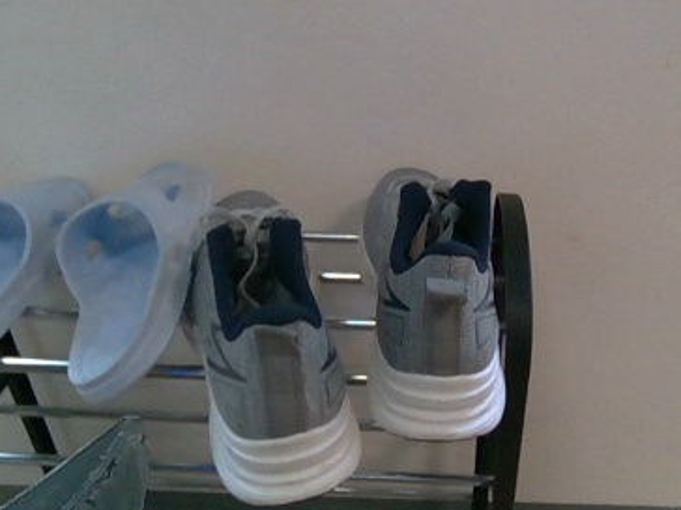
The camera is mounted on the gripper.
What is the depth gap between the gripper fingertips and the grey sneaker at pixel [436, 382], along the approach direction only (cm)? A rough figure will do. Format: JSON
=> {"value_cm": 26}
